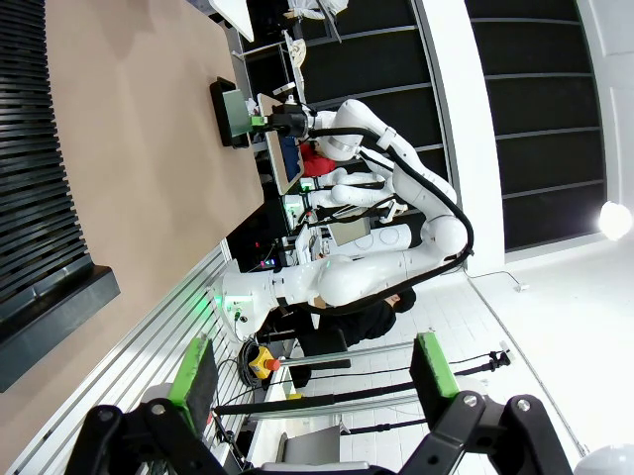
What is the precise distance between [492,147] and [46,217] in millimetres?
5016

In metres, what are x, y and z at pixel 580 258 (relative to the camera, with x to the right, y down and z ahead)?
(3.972, 0.240, 4.384)

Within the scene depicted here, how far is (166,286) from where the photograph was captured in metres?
0.503

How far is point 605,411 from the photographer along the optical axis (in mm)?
2035

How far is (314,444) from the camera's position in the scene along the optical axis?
1053 mm

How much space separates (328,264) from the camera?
1.023 metres

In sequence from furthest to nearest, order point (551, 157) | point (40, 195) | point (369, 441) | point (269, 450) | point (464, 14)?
point (551, 157)
point (464, 14)
point (369, 441)
point (269, 450)
point (40, 195)

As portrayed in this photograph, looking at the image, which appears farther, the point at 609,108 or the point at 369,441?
the point at 609,108

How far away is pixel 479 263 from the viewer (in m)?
4.820

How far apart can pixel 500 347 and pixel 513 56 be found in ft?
12.699

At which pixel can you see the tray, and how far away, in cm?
(219, 98), 81.5 cm

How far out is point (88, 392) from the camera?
1.478ft

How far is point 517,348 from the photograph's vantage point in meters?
3.106

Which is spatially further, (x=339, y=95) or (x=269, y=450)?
(x=339, y=95)

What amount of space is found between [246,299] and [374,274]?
36.7 cm

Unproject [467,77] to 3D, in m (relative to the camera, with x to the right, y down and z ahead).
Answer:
(1.978, -2.172, 4.086)

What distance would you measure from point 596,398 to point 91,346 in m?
3.487

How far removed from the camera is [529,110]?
424.6 centimetres
